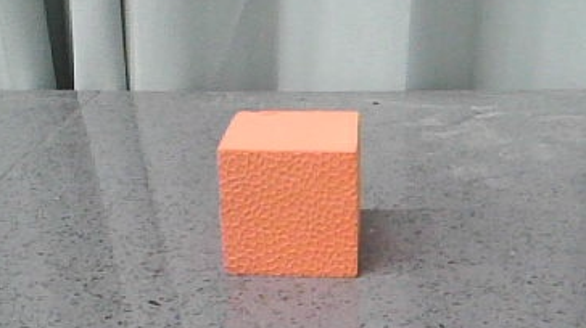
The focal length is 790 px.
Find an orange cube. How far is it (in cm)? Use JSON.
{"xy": [288, 163], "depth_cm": 33.1}
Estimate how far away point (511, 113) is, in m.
0.593
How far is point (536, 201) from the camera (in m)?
0.435
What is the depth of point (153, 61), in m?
0.649
